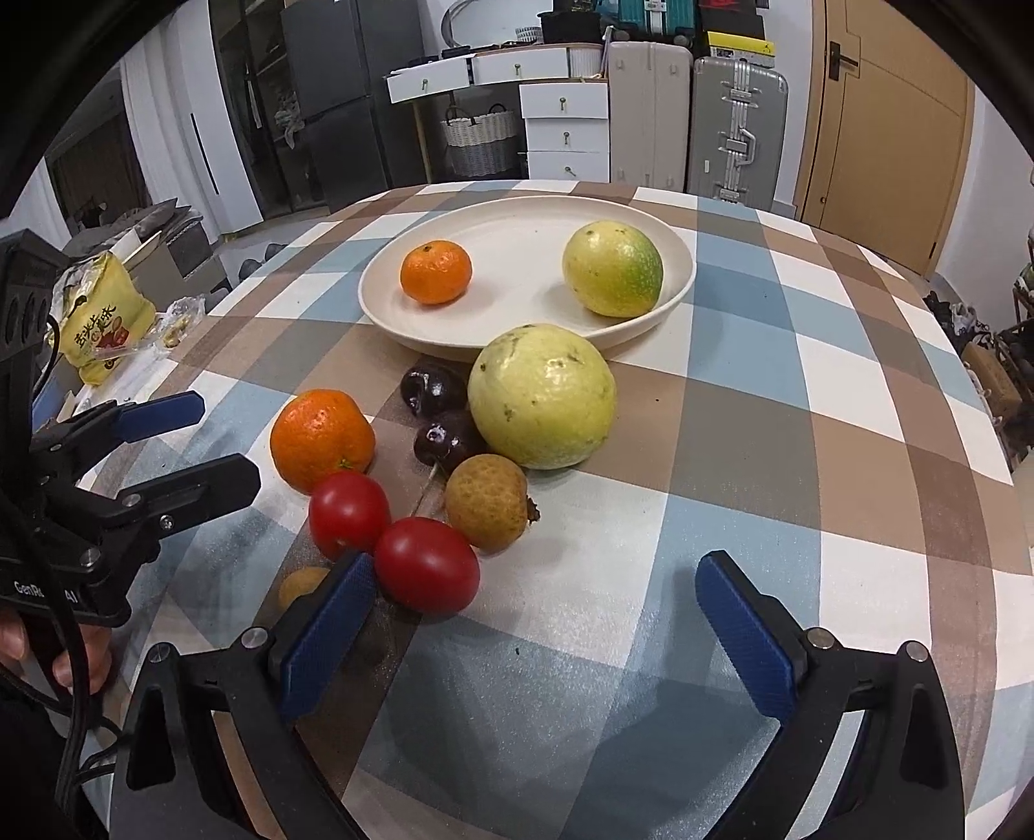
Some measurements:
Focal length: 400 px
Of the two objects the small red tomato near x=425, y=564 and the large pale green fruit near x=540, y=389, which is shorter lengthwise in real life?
the small red tomato
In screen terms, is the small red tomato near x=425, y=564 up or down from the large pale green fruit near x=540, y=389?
down
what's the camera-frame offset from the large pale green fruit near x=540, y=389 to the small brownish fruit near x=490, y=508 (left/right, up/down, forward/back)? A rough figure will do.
left 1 centimetre, then down 3 centimetres, then forward 0 centimetres
